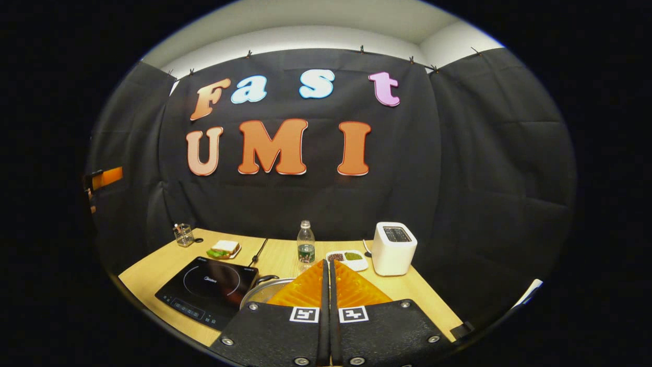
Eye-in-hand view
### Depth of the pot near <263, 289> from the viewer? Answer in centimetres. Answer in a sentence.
In this image, the depth of the pot near <263, 289> is roughly 32.0 cm.

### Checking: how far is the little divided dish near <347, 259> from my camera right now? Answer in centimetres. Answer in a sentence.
The estimated depth of the little divided dish near <347, 259> from the camera is 58.2 cm.

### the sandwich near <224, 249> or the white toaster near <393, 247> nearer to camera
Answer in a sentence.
The nearer to the camera, of the sandwich near <224, 249> and the white toaster near <393, 247>, is the white toaster.

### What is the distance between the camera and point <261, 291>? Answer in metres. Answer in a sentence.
From the viewpoint of this photo, point <261, 291> is 0.314 m away.

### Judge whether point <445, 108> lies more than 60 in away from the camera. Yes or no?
no

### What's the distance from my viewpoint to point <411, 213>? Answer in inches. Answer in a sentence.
The estimated depth of point <411, 213> from the camera is 33.9 in.

